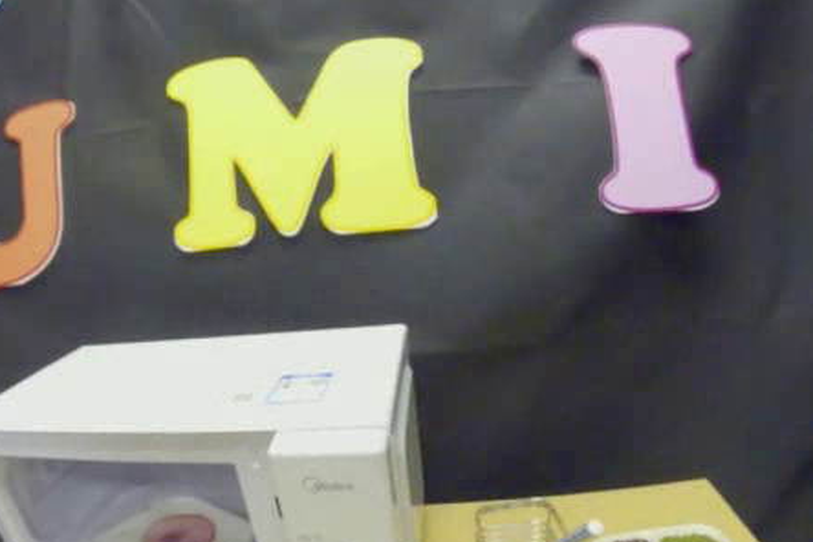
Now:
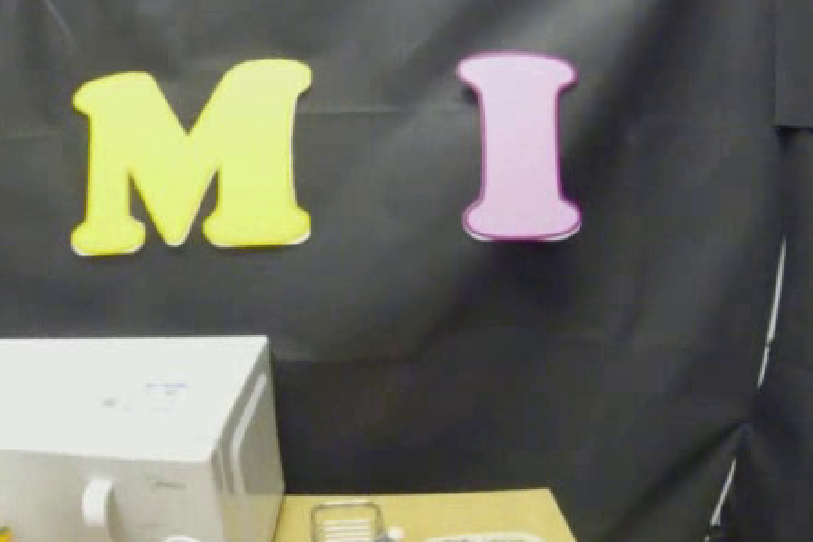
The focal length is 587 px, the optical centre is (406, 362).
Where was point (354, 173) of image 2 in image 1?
[478, 150]
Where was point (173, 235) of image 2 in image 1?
[286, 224]
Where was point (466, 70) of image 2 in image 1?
[582, 42]
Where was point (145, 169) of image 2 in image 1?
[252, 156]
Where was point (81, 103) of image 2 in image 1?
[175, 92]
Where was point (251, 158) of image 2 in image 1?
[368, 139]
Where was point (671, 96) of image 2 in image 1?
[780, 62]
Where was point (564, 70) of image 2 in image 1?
[679, 39]
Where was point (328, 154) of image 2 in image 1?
[448, 132]
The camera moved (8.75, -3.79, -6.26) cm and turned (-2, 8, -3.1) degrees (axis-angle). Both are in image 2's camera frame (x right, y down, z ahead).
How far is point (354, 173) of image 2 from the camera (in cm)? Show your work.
Match in image 1: (478, 150)
Lens distortion: too large to triangulate
Estimated depth ≈ 78.6 cm
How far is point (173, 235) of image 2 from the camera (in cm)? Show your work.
Match in image 1: (286, 224)
Lens distortion: too large to triangulate
Estimated depth ≈ 79.5 cm
